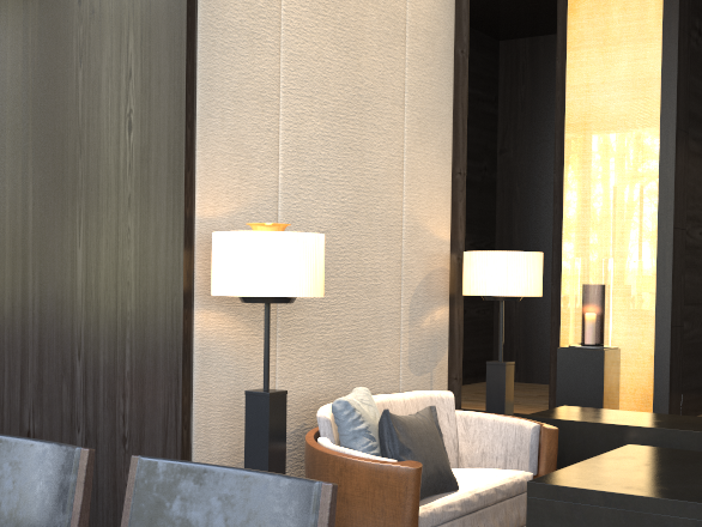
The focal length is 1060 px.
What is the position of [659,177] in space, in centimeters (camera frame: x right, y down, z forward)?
(258, -71, 902)

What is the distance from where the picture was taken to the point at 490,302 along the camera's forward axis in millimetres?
12897

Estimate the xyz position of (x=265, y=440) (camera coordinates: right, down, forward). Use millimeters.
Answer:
(-282, 581, 3458)

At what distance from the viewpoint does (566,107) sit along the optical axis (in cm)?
947

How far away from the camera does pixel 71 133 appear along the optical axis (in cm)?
388

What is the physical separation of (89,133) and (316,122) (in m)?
0.93

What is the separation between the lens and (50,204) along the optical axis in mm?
3928

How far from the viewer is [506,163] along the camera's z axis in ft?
42.5

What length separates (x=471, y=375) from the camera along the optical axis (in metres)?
12.5

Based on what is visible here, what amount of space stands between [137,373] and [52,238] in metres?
0.65

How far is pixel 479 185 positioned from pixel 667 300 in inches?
158

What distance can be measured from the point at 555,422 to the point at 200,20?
262cm

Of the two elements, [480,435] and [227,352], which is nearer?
[227,352]

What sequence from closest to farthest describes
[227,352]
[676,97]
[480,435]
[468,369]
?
[227,352]
[480,435]
[676,97]
[468,369]

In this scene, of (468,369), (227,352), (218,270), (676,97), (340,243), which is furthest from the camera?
(468,369)

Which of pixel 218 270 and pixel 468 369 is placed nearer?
pixel 218 270

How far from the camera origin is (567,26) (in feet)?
31.1

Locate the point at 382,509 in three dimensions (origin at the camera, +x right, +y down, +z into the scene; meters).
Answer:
(0.11, 0.83, 3.55)

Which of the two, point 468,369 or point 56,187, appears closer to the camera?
point 56,187

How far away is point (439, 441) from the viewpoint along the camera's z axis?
4.08m

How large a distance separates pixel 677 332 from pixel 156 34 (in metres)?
6.63

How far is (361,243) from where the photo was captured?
4577 millimetres

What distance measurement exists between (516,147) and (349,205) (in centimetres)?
870
